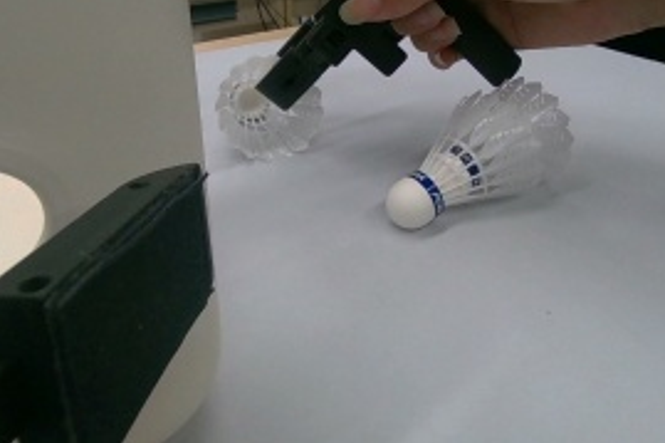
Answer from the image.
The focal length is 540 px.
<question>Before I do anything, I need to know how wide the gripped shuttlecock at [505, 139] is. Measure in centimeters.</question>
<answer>5.1 cm.</answer>
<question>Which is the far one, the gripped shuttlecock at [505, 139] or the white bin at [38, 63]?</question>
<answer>The gripped shuttlecock.</answer>
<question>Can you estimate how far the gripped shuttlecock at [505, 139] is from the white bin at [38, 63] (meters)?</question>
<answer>0.227 m.</answer>
